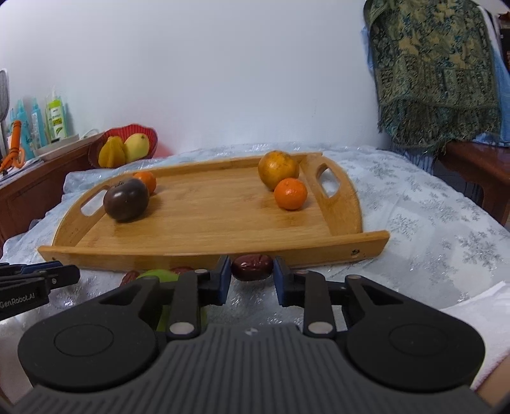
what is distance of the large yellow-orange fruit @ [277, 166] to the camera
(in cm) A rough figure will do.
roughly 28 cm
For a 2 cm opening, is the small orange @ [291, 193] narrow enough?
no
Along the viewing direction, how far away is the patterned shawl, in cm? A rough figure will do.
roughly 46 cm
